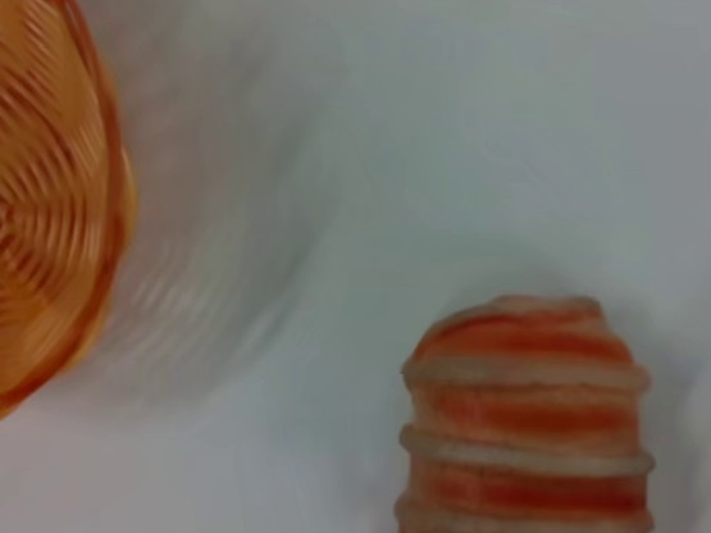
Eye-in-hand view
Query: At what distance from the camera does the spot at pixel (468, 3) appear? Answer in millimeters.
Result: Roughly 238 millimeters
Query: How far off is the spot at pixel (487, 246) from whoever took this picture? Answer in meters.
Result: Roughly 0.225 meters
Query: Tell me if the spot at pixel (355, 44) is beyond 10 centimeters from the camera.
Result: Yep
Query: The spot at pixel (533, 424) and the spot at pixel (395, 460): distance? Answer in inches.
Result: Roughly 2.2 inches
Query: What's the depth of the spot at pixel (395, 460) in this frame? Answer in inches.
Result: Roughly 8.6 inches
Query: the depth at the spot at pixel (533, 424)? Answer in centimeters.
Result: Roughly 17.5 centimeters
